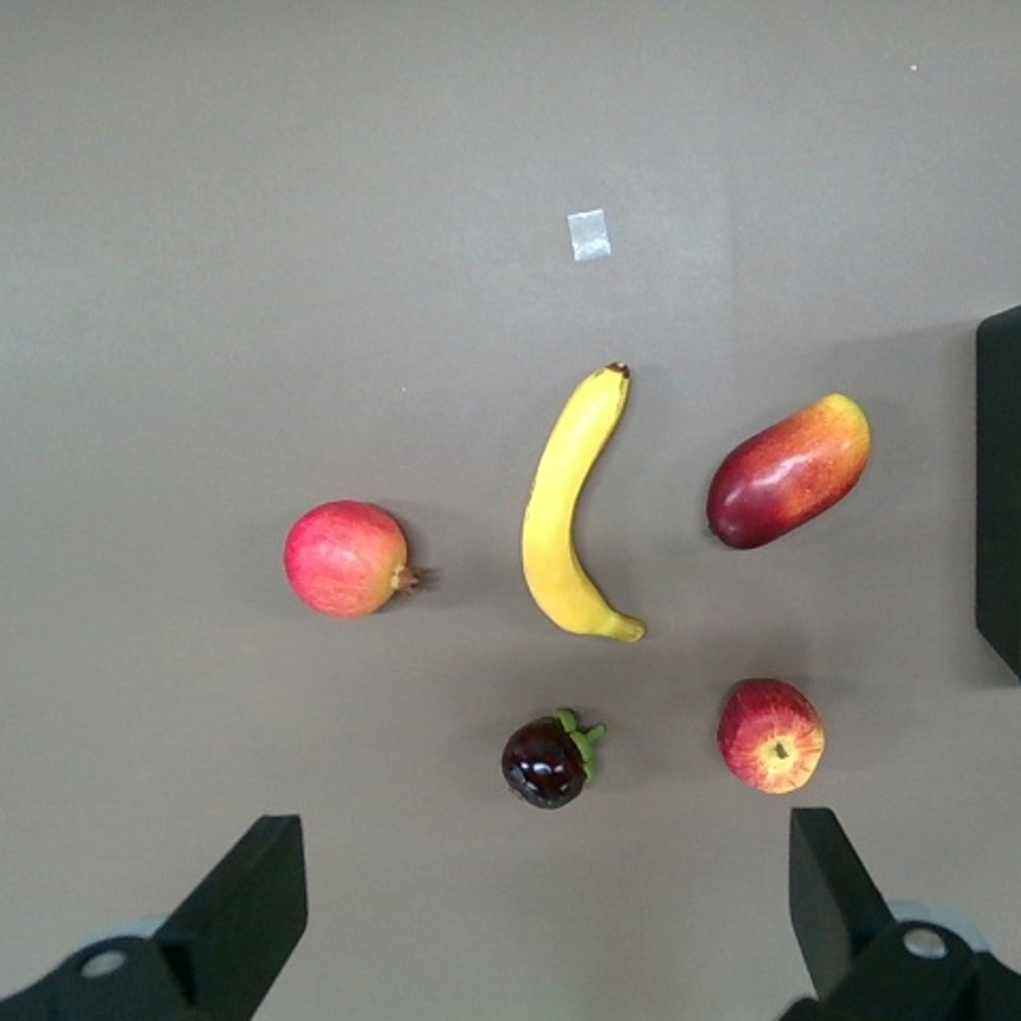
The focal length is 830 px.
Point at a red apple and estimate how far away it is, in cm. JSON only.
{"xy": [771, 732], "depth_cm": 53.5}
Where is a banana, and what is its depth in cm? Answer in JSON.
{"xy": [562, 586], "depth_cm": 55.2}
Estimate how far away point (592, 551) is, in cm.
57.9
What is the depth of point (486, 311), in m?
0.552
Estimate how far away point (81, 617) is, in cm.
60.4
